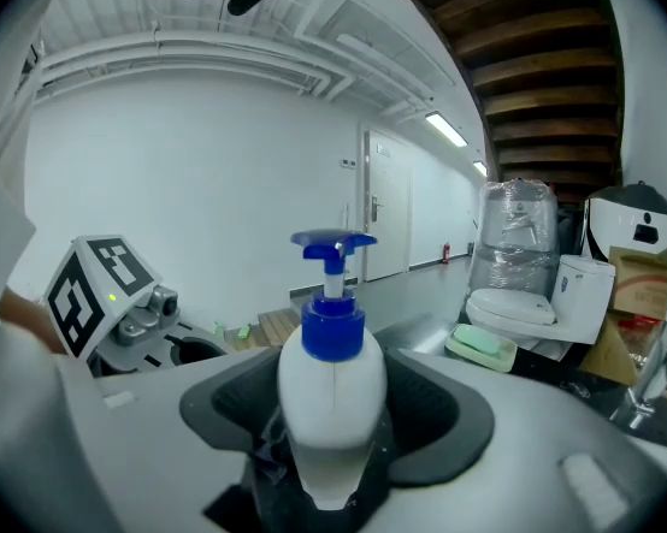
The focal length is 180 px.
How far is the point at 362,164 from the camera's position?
6.718ft

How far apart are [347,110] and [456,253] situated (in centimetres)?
384.2

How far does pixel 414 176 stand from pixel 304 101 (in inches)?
78.05

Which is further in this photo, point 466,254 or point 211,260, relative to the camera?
point 466,254

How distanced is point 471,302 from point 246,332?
1721 millimetres

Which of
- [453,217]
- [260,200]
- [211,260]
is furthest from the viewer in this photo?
[453,217]

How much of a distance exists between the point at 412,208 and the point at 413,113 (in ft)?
4.567

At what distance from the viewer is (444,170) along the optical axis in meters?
3.113

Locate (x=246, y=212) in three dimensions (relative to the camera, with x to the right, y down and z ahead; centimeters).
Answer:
(-77.3, -47.5, 148.2)

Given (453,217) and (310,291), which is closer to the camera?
(310,291)

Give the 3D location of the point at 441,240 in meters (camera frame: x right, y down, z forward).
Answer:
(2.173, -0.524, 3.327)

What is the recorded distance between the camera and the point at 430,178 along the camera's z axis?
2849mm

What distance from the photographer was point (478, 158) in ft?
10.333

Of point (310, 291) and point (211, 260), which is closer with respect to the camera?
point (211, 260)

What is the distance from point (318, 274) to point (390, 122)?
243.8 centimetres

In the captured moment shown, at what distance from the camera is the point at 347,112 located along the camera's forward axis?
1.800 m

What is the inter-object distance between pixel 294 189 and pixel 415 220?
80.03 inches

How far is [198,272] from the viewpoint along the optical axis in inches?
53.23

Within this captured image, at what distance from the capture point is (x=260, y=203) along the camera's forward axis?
153.4 cm

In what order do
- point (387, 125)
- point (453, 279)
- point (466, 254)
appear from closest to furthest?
point (387, 125), point (453, 279), point (466, 254)

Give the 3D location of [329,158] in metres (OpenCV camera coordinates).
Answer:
(-0.048, -1.184, 1.805)

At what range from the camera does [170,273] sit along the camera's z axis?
1.223 m

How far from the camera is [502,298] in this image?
2.248 ft
